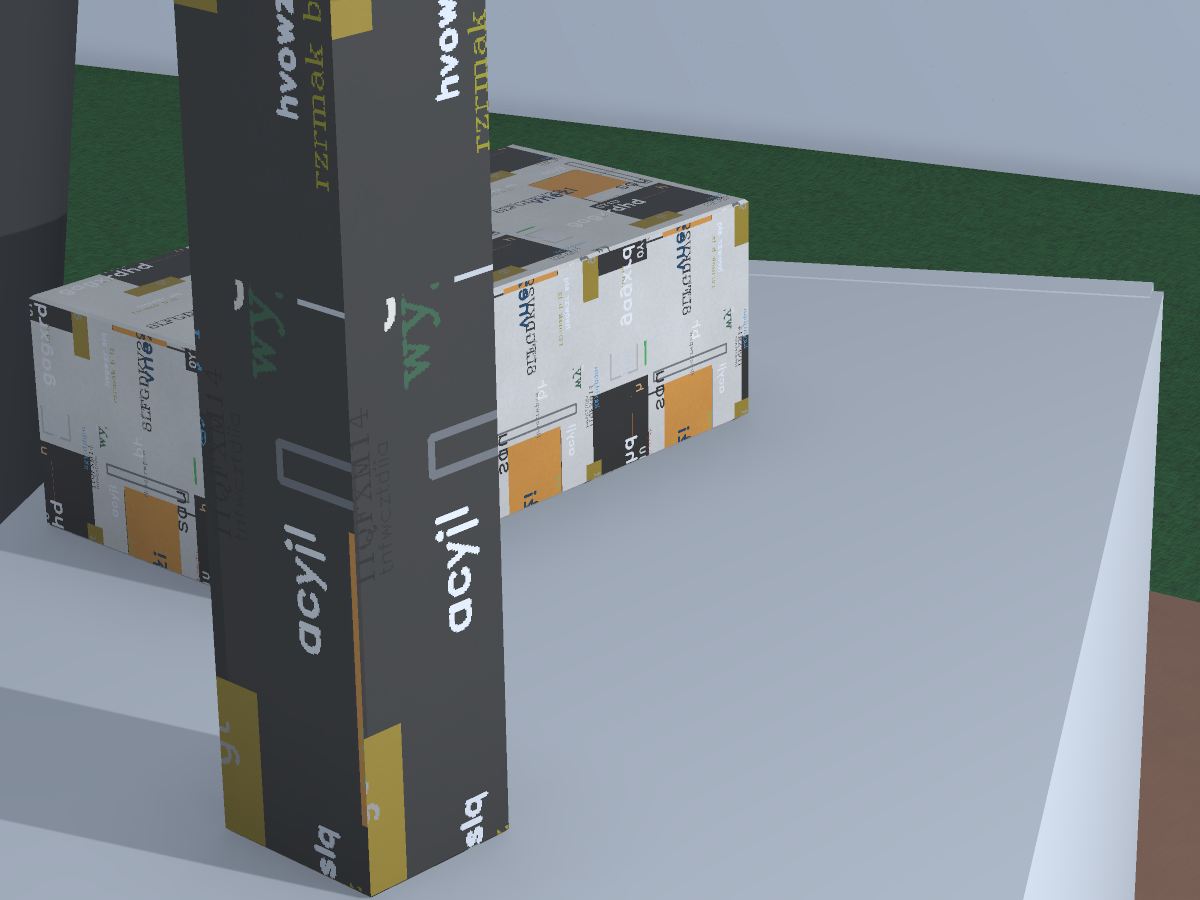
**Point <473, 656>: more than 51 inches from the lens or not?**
No.

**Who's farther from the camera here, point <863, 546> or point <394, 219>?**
Point <863, 546>.

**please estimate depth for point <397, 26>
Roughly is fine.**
24 inches.

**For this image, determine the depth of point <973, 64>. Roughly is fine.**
180 inches.

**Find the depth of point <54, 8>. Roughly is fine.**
39 inches.

